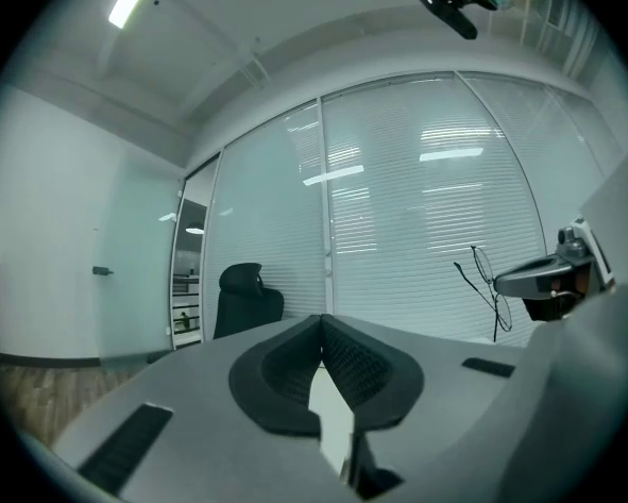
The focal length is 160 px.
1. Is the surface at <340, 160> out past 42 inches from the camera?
no
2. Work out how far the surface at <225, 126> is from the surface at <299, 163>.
Close to 60.6 inches.
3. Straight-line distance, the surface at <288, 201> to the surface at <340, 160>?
It's about 15.5 inches.
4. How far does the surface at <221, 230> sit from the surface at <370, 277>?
The distance is about 44.7 inches.
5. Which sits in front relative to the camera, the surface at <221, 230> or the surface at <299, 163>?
The surface at <299, 163> sits closer.
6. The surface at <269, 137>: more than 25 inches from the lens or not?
yes
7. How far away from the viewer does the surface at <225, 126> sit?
It's about 60.5 inches away.
